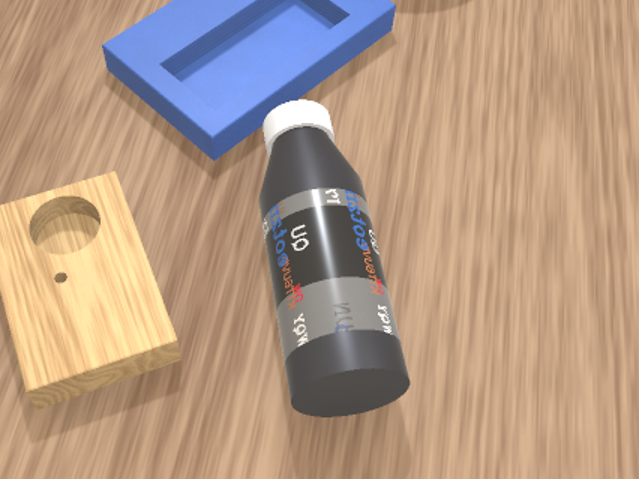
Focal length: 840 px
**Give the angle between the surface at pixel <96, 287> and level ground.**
0 degrees

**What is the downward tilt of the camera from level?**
57 degrees

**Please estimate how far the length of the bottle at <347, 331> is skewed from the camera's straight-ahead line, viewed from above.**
14 degrees

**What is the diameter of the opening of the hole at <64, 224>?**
0.03 meters

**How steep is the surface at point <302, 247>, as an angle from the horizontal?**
28 degrees

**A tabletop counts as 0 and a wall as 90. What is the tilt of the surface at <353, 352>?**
1 degree

